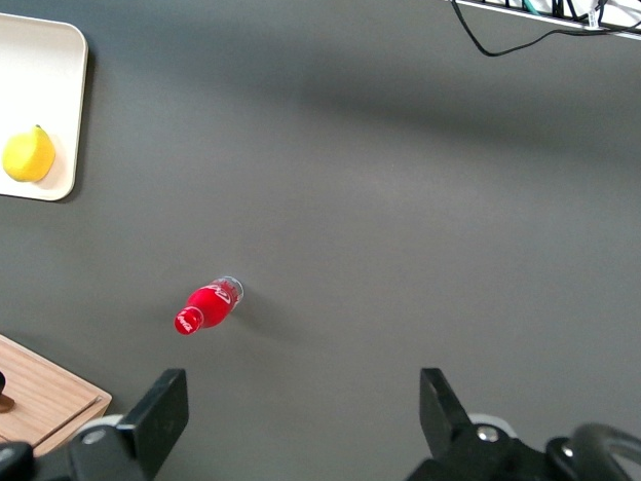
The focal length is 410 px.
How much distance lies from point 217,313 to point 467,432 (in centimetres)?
48.0

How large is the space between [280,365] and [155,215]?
0.32 meters

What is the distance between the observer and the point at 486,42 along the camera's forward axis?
608 mm

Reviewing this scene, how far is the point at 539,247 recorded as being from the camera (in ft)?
2.10

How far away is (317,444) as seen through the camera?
698 mm

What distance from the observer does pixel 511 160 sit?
2.062ft

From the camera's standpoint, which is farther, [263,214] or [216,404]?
[216,404]

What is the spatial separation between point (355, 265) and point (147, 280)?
33.7 centimetres

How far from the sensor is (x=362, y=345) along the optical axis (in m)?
0.67

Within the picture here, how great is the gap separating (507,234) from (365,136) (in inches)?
10.73

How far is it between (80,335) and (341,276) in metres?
0.44

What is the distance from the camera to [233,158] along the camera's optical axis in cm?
63.8

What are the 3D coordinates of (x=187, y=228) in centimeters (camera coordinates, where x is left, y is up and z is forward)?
(21.2, 1.9, 65.4)

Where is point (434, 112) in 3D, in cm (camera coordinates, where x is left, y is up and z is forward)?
(-17.5, 19.7, 62.4)

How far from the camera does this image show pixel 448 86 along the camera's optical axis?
2.029ft

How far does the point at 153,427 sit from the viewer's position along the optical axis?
0.382ft

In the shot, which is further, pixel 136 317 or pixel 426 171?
pixel 136 317

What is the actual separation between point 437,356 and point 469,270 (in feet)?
0.49

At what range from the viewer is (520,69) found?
0.61m

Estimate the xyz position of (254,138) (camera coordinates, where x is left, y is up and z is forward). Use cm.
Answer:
(10.3, 15.9, 63.3)
